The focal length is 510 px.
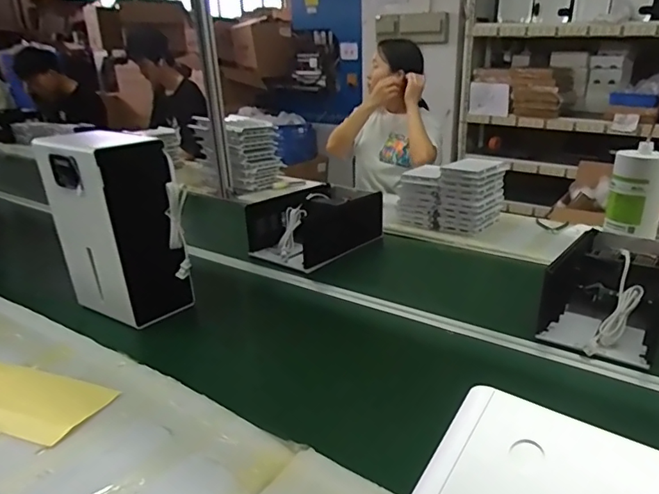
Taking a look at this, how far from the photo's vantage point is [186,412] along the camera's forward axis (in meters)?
0.766

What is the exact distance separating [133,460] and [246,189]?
4.740 ft

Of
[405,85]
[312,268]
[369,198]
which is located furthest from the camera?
[405,85]

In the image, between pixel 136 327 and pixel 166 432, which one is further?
pixel 136 327

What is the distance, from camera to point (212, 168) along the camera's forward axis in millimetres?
2234

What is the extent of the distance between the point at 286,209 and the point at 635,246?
0.908 meters

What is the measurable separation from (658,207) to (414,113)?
0.969 metres

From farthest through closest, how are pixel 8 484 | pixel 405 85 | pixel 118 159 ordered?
pixel 405 85 → pixel 118 159 → pixel 8 484

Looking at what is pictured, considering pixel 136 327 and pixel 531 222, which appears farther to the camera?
pixel 531 222

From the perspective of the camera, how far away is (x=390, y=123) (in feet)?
6.800

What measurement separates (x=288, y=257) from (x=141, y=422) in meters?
0.689

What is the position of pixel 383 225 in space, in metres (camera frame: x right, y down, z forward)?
(0.172, -0.062, 1.552)

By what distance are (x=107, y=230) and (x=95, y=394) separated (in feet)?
1.054

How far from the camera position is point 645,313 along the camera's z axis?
2.903ft

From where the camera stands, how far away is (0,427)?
0.784 m

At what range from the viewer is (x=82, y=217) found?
1.024 metres

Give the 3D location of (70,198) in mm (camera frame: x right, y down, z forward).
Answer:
(-477, -84, 1040)

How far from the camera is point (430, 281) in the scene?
150.4cm

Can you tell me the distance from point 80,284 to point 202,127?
1.200 m

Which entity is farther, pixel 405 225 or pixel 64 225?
pixel 405 225

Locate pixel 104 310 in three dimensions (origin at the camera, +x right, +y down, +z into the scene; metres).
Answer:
(-0.439, 0.131, 1.068)

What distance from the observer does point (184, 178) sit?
240.2 cm

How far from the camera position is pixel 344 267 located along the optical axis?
1.410 metres
